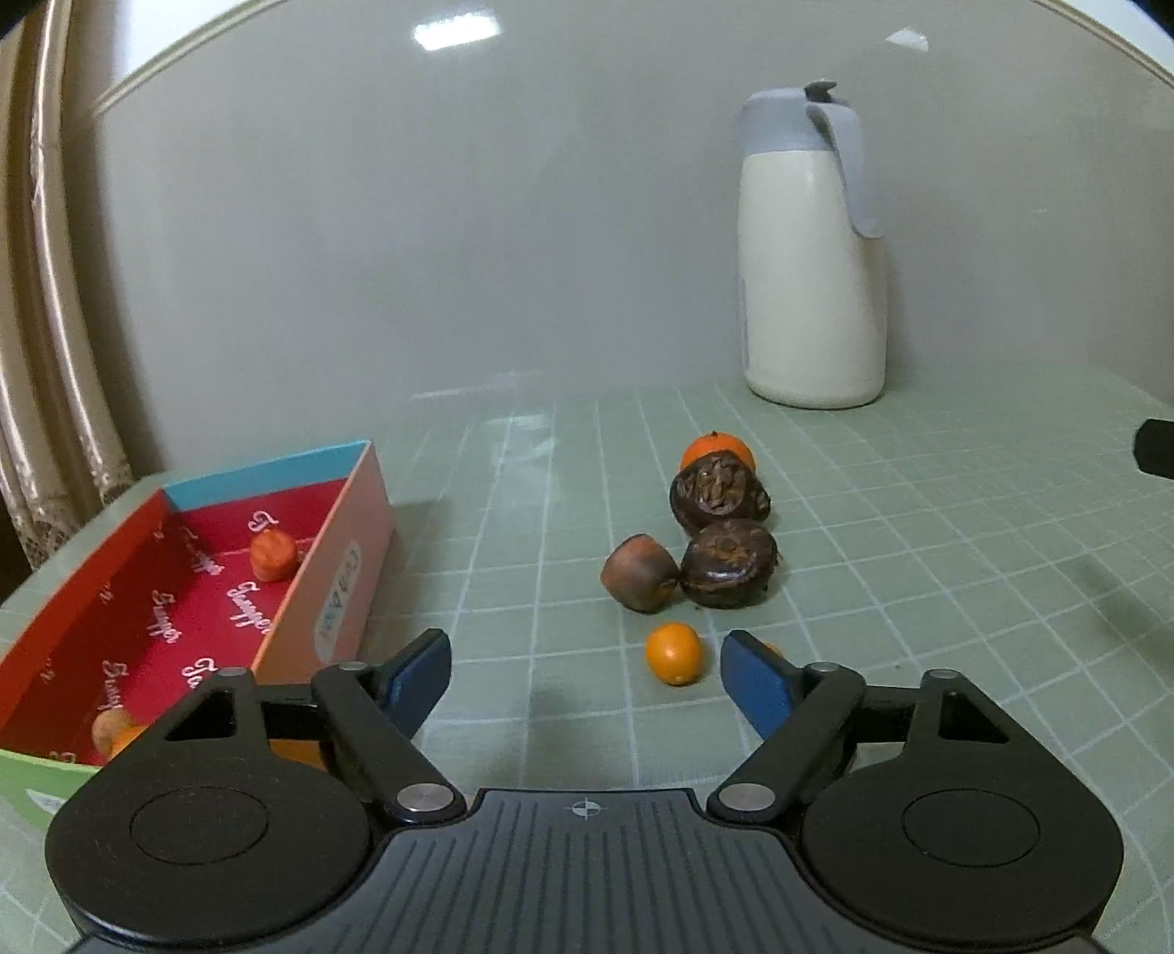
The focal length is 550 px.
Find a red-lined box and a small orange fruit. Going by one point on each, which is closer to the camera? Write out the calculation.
Red-lined box: pixel (221, 588), depth ≈ 27.0 cm
Small orange fruit: pixel (673, 652), depth ≈ 18.1 cm
Comparison: 18.1 < 27.0
Answer: small orange fruit
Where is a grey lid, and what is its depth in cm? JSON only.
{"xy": [779, 124], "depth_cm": 31.5}
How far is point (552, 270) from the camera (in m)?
0.479
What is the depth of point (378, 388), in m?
0.532
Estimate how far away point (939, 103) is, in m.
0.366
